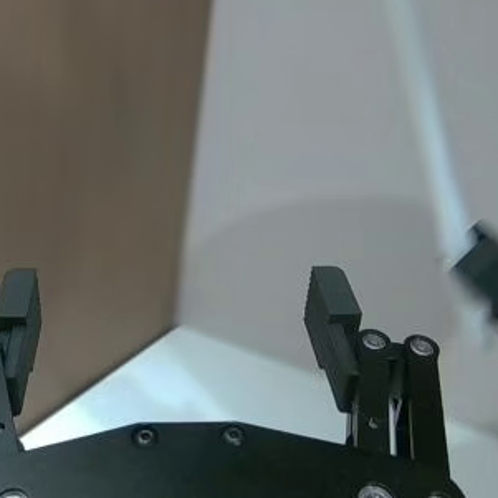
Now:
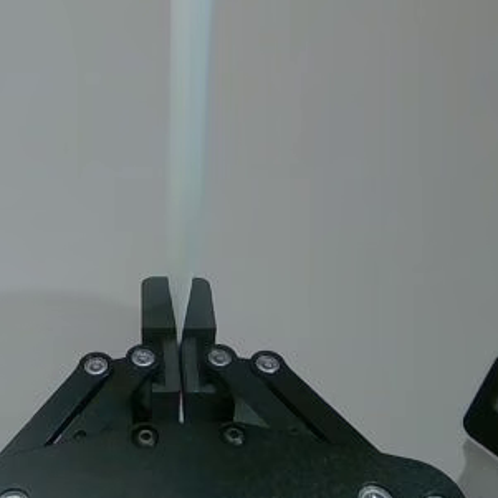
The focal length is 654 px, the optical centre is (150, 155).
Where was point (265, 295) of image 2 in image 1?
out of view
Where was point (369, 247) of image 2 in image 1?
out of view
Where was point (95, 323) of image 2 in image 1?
[385, 222]
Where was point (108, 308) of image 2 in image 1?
[397, 206]
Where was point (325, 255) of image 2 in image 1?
out of view
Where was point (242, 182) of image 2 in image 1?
out of view
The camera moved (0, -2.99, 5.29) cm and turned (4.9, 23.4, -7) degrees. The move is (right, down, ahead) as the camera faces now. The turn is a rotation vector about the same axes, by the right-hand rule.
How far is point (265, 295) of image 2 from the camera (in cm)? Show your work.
Same point in image 1: out of view, so can't triangulate
Depth ≈ 67.2 cm
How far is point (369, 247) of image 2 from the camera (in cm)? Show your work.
Same point in image 1: out of view, so can't triangulate
Depth ≈ 64.7 cm
